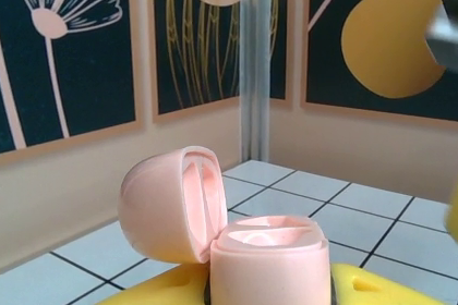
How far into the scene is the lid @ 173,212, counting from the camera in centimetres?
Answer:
Approx. 7.5 centimeters
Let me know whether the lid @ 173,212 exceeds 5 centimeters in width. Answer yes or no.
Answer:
No
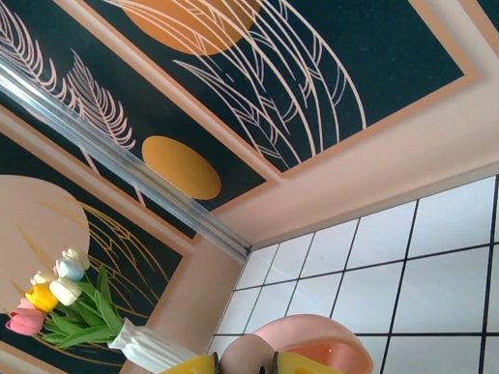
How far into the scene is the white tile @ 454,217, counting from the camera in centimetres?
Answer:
Approx. 44.7 centimeters
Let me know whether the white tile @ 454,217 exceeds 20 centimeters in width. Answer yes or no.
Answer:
No
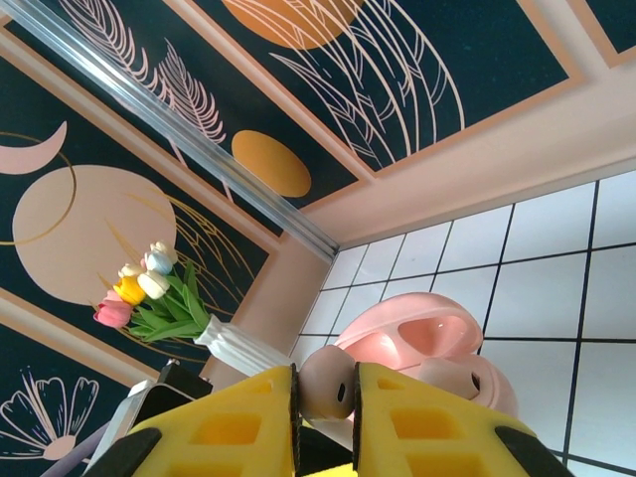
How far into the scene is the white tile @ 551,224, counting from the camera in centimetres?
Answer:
Approx. 45.4 centimeters
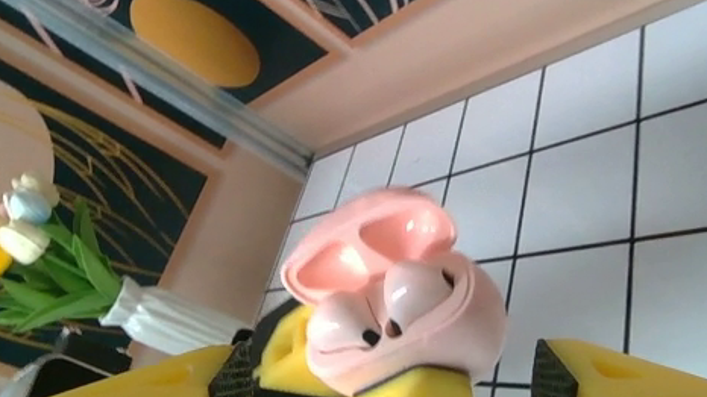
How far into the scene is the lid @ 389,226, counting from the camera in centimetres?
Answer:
Approx. 14.5 centimeters
